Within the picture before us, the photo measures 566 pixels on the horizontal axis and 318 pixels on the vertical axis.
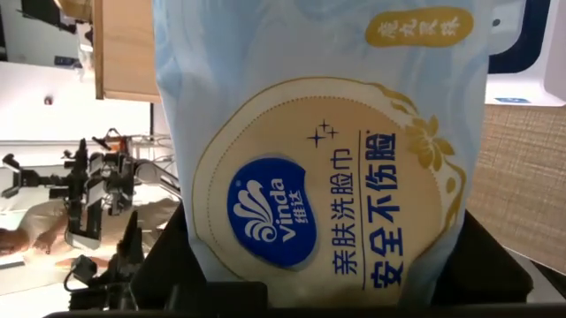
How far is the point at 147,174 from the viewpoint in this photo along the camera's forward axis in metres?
1.599

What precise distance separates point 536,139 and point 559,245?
0.252 feet

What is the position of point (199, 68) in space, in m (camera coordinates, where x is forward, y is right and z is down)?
(0.066, -0.019, -0.021)

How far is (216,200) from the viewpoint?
69 mm

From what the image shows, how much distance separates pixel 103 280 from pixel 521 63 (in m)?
0.690

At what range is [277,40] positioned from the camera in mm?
61

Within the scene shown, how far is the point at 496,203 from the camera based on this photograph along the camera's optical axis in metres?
0.234

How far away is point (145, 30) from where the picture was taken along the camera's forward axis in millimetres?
702

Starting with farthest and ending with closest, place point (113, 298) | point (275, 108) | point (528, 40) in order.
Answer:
point (113, 298)
point (528, 40)
point (275, 108)

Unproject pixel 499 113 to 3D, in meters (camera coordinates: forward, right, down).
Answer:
(0.230, 0.175, -0.038)

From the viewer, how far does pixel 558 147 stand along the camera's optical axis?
202 mm

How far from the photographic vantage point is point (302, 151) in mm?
65

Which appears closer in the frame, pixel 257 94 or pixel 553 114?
pixel 257 94

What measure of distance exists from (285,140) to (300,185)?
0.011 metres

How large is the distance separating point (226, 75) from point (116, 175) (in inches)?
62.36

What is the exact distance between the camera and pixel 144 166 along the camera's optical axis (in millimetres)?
1599

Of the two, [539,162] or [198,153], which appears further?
[539,162]

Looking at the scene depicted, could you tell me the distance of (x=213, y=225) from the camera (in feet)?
0.230

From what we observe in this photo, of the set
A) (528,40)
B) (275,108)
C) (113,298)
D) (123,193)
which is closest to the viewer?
(275,108)

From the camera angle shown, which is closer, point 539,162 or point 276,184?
point 276,184

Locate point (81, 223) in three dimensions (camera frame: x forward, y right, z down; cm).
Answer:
(129.0, -90.1, 28.8)

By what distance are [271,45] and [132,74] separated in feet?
2.553
